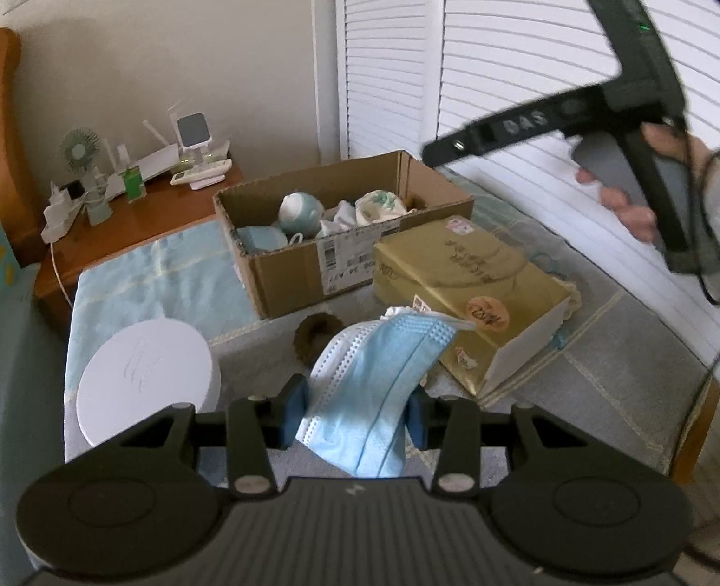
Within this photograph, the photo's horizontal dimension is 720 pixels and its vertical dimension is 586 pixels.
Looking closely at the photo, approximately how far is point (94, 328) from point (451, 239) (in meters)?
0.358

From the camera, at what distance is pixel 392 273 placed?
0.866ft

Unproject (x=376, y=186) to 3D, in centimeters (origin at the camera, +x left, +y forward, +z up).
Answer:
(-2.1, 40.8, 12.9)

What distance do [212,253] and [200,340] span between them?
0.674 ft

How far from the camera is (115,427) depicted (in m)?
0.140

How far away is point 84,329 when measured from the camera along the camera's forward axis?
0.279 meters

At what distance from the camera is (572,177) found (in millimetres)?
354

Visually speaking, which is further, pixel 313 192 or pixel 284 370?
pixel 313 192

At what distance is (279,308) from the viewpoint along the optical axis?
0.934 ft

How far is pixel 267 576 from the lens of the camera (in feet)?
0.116

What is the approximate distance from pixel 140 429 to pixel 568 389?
276 mm

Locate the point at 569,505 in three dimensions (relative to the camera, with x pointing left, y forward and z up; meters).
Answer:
(-0.039, 0.046, -0.038)

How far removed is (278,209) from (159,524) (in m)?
0.354

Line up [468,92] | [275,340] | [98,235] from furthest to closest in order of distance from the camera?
[98,235]
[468,92]
[275,340]

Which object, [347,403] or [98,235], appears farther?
[98,235]

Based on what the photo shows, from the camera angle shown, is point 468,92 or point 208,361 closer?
point 208,361

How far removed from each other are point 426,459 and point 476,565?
0.583ft

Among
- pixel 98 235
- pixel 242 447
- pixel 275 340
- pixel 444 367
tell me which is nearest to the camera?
pixel 242 447

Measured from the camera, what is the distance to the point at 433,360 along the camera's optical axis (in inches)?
5.37

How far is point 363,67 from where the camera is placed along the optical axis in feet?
2.375

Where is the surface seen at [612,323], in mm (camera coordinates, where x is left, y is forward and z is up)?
(-250, 276, -29)

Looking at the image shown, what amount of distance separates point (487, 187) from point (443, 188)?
19.0 cm

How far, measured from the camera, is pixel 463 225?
0.289 meters
